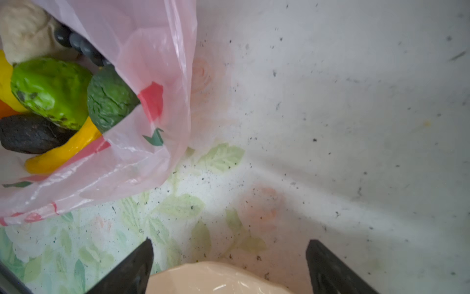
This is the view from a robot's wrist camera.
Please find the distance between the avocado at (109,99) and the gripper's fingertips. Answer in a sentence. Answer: The gap from the gripper tips to the avocado at (109,99) is around 6.2 inches.
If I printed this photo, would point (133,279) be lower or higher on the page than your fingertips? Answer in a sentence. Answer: In the photo, point (133,279) appears lower than the fingertips.
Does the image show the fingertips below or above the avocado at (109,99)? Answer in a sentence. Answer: In the image, the fingertips are below the avocado at (109,99).
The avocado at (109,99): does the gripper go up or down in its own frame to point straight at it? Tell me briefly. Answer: Go up.
